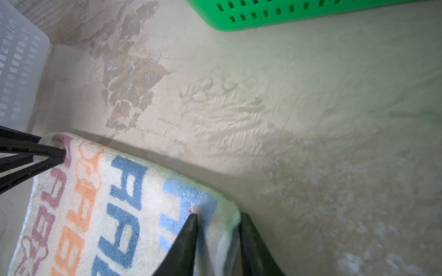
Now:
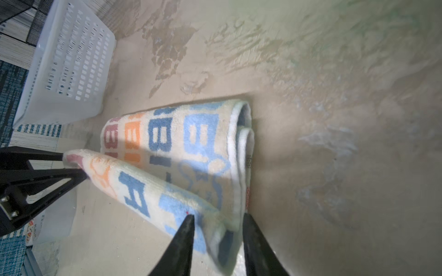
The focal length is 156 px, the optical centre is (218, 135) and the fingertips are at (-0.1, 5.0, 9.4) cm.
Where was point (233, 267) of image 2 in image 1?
out of view
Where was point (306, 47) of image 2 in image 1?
[330, 159]
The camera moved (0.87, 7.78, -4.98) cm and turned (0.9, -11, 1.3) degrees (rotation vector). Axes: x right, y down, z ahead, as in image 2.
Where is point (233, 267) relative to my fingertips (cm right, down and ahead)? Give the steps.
Match in image 1: out of view, so can't triangulate
Depth by eye ≈ 10.5 cm
Right of the camera ≈ 1.0 cm
Down from the camera ≈ 8.4 cm
From the fingertips = (right, down, depth) − fingertips = (1.0, 8.4, 10.5) − (-0.1, 5.0, 9.4) = (1.1, 3.4, 1.1) cm
If I closed now, would that point be between the fingertips? no
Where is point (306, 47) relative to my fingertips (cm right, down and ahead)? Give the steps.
Match in image 1: (330, 159)
Lens distortion: small
With the camera's turn undone = (330, 159) rotated by (-0.9, 11, -1.3) degrees = (385, 163)
Shift in y = 163 − 47 = 116 px
Pixels from centre = 163 − 135 = 28 px
Depth = (focal length × move down − pixels from centre × move ahead) / shift = (156 × 7.78 − 28 × (-4.98)) / 116 = (1213.68 − (-139.44)) / 116 = 1353.12 / 116 = 11.7 cm
Right of the camera ≈ 6.7 cm
Down from the camera ≈ -6.3 cm
From the fingertips = (right, down, depth) − fingertips = (6.7, -6.3, 11.7) − (-0.1, 5.0, 9.4) = (6.8, -11.3, 2.3) cm
If I closed now, would that point be between the fingertips? no
